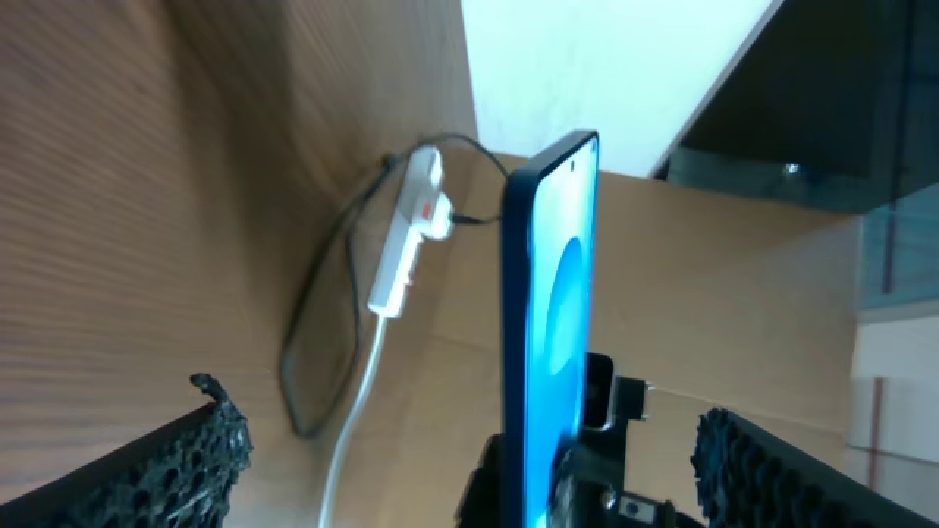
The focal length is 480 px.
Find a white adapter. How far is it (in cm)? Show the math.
Pixel: (421, 220)
Endpoints: (394, 316), (441, 157)
Span in pixels = √((441 - 394)² + (316 - 157)²) = 166 px
Actual span ≈ 20.1 cm
Depth = focal length × actual span / span in pixels = 480 × 20.1 / 166 = 58.1 cm
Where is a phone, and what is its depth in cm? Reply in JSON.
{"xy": [549, 198], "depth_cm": 11.6}
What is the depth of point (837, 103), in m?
0.77
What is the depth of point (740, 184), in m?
1.00
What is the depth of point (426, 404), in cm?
94.7
